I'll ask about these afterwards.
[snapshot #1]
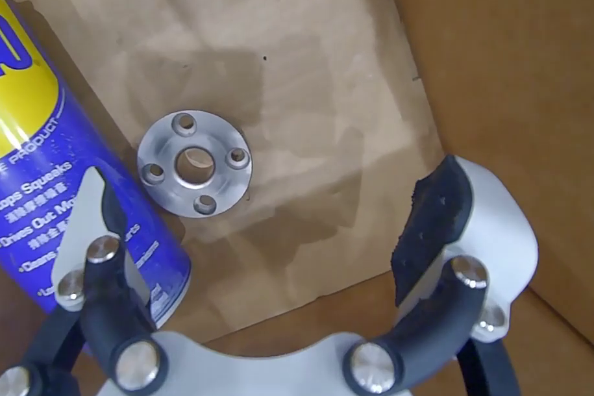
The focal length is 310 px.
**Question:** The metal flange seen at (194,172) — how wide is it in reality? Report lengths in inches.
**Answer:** approx. 2.2 inches

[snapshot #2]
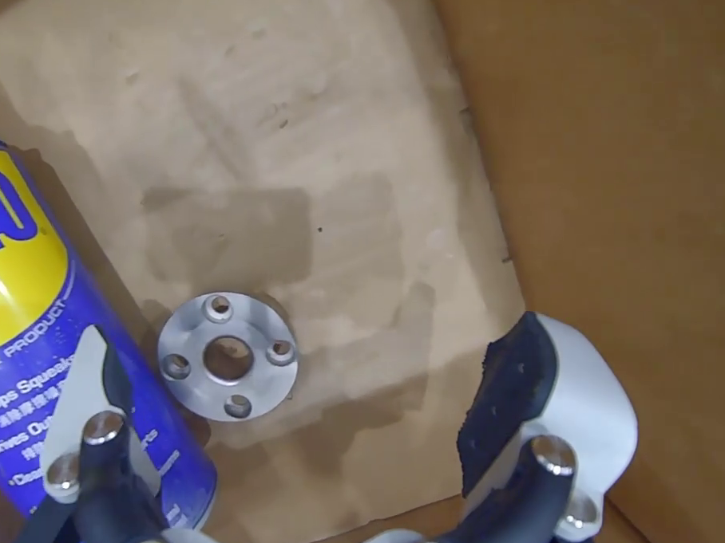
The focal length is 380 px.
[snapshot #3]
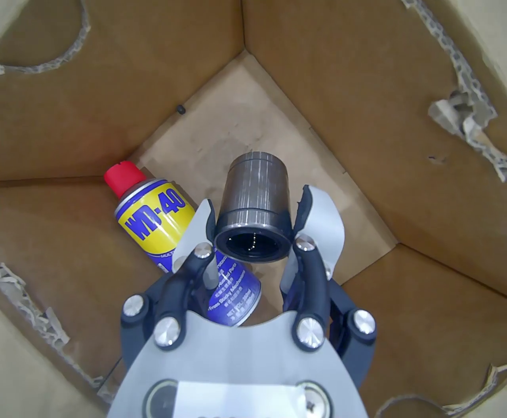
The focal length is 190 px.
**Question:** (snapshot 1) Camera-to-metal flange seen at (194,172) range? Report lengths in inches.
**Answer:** approx. 6.1 inches

